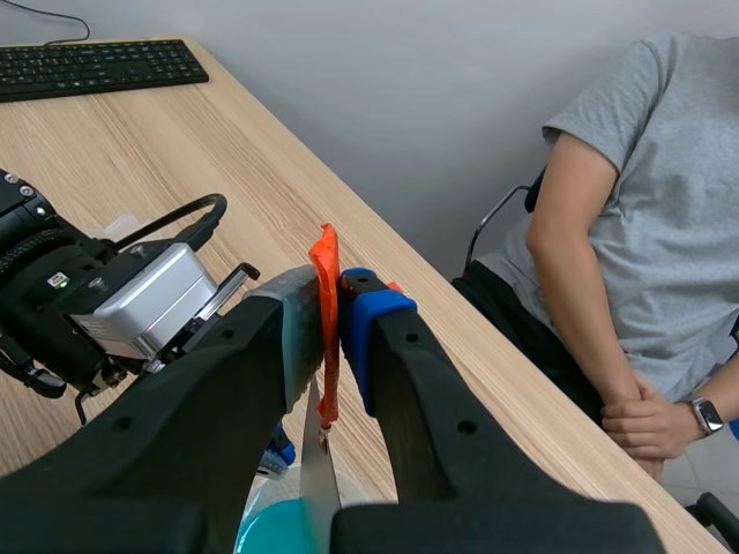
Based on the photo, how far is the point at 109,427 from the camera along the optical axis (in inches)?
2.45

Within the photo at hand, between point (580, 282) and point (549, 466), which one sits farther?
point (580, 282)

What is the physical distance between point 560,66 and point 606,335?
0.510 m

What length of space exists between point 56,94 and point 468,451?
772mm

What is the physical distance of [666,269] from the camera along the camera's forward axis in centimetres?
67.5

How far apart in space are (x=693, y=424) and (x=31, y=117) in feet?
3.349

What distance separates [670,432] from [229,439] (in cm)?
73.1

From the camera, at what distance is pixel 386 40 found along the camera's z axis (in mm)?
816

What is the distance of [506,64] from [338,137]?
359mm

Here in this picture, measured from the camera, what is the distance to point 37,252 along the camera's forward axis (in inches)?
9.11

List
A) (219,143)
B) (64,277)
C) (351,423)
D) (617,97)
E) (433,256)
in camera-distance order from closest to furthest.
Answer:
(64,277) < (351,423) < (219,143) < (617,97) < (433,256)

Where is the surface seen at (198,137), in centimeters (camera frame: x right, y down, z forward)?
(-25.4, -19.5, 64.1)

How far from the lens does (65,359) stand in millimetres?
224

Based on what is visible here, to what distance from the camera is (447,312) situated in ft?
1.774

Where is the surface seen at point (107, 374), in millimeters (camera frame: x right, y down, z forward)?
(-140, 52, 234)

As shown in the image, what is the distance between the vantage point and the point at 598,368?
659mm

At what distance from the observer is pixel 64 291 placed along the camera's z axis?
219mm

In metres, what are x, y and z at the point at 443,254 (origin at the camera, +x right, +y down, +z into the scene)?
(0.179, -0.053, 1.196)

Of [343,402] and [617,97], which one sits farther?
[617,97]

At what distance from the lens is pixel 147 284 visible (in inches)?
7.50

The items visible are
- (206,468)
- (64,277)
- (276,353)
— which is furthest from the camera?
(64,277)

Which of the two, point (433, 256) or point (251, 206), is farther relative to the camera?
point (433, 256)

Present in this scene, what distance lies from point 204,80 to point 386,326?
77.6 centimetres
